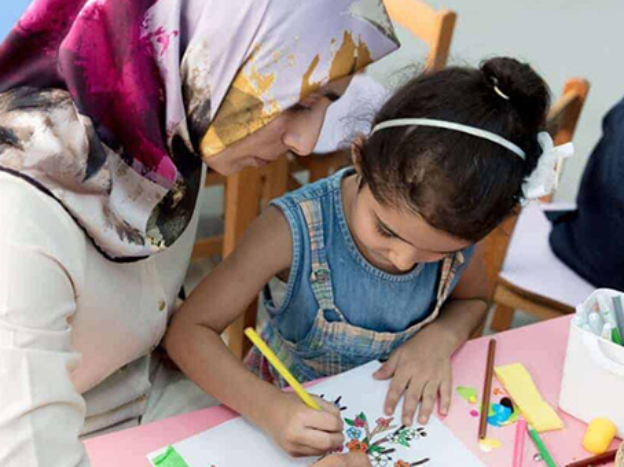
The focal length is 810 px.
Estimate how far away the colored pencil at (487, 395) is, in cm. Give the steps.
Edge pixels: (493, 337), (480, 440)
Actual size across the view ≈ 13.2 cm
Size in pixels = sqrt((493 - 480)^2 + (440 - 337)^2) = 104 px
Distance = focal length * actual size / size in pixels = 810 * 13.2 / 104 = 102.8 cm
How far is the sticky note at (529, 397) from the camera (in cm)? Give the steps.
Edge pixels: (504, 364), (552, 431)
Actual size across the view ≈ 10.5 cm
Size in pixels = sqrt((552 - 504)^2 + (431 - 364)^2) = 82 px
Distance = focal length * actual size / size in pixels = 810 * 10.5 / 82 = 103.7 cm
